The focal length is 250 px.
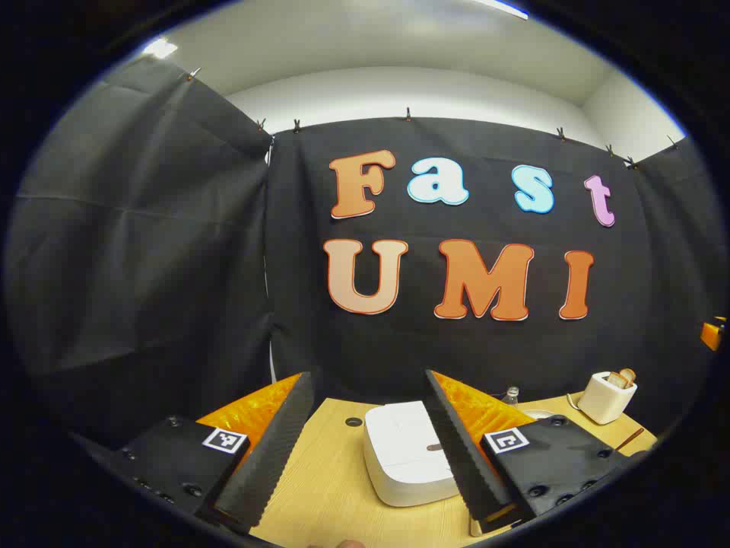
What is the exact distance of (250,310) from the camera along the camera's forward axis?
3.023ft

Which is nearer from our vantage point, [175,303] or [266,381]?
[175,303]

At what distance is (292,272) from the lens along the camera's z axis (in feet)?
3.313

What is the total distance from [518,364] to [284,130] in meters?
1.674

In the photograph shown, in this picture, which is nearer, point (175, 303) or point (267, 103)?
point (175, 303)

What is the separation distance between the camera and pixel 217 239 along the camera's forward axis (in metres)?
0.759

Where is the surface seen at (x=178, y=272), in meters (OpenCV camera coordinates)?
(-0.574, -0.006, 0.589)

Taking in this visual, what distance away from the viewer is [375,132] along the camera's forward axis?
3.062 feet

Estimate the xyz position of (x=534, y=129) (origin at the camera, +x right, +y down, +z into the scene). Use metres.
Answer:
(0.814, -0.791, 0.748)

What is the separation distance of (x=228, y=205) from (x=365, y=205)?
0.545 m

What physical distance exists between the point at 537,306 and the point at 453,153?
76.2 centimetres

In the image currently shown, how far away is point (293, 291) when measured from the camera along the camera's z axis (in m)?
1.008

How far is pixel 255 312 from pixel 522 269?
1075mm

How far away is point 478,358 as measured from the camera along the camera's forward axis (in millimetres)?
782

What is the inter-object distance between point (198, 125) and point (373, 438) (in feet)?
3.856

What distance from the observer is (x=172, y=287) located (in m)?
0.562

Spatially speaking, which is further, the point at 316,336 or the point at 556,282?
the point at 316,336

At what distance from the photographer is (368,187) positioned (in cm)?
92.6

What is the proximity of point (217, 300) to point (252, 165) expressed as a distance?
69.9cm

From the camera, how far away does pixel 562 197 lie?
71.4cm

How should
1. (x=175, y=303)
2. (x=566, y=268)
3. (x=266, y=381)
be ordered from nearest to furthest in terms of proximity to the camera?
(x=175, y=303) < (x=566, y=268) < (x=266, y=381)

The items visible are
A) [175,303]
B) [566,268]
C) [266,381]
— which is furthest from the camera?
[266,381]

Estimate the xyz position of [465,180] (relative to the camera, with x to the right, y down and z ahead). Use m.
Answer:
(0.391, -0.416, 0.827)
